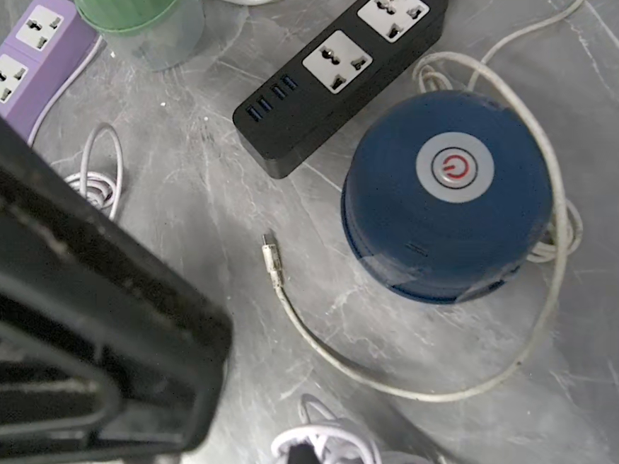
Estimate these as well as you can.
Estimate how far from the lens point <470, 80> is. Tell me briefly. Around 32.6 centimetres.
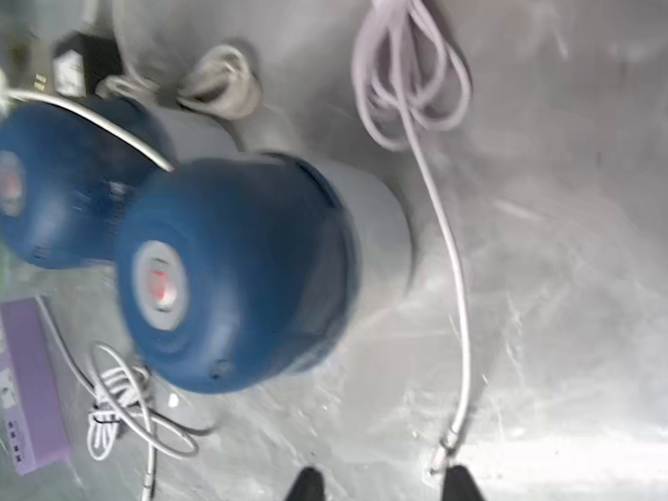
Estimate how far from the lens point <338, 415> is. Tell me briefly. Around 28.0 centimetres.
